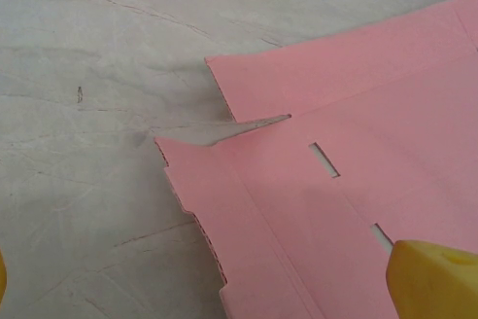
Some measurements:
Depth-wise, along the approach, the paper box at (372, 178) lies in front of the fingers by 8 cm.
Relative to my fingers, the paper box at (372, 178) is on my right.
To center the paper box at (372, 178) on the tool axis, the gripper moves 8 cm right and 3 cm down.
